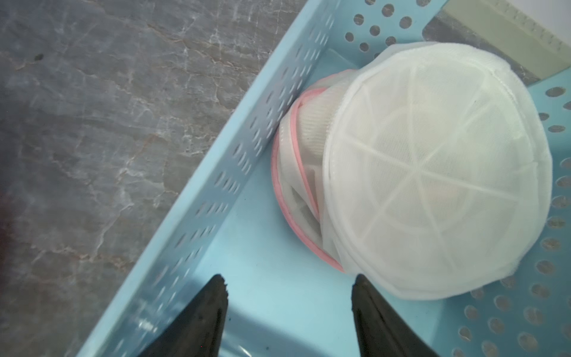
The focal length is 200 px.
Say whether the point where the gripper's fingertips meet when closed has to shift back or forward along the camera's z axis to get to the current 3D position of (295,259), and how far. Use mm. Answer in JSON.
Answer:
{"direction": "forward", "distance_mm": 61}

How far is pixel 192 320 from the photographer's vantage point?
0.069 meters

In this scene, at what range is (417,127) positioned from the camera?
0.442 feet

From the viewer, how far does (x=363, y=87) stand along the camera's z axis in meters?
0.126

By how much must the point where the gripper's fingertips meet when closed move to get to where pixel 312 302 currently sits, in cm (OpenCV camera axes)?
(1.9, 4.2, 5.8)

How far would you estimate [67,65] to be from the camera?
156mm

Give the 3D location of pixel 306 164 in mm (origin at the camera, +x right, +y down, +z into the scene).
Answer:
(13, -6, 138)

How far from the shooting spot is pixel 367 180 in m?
0.130

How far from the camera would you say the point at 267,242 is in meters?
0.155

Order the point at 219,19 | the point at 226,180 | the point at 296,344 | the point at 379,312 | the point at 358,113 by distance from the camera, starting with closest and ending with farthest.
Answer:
the point at 379,312 < the point at 226,180 < the point at 358,113 < the point at 296,344 < the point at 219,19

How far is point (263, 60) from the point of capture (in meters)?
0.179

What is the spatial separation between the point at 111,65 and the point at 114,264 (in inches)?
5.67

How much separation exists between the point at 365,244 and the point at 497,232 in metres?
0.093

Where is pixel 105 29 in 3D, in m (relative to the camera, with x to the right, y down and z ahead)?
(-0.150, -0.110, 0.164)

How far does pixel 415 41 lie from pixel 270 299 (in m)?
0.199

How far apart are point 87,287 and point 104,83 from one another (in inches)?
5.56

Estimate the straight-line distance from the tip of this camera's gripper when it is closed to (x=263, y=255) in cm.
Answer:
6.2

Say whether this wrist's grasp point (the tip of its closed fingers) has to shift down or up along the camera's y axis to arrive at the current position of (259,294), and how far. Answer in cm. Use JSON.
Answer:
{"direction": "down", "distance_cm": 3.4}

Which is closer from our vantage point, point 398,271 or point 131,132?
point 398,271

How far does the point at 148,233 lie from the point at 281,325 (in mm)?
117

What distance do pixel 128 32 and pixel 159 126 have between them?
0.081 m

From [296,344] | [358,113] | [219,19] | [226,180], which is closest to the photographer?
[226,180]

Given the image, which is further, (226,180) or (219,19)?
(219,19)

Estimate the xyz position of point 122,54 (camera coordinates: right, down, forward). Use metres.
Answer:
(-0.134, -0.090, 0.163)

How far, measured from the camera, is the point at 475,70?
126 mm

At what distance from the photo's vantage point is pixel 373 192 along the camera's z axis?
5.21 inches

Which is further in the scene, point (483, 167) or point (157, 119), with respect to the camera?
point (157, 119)
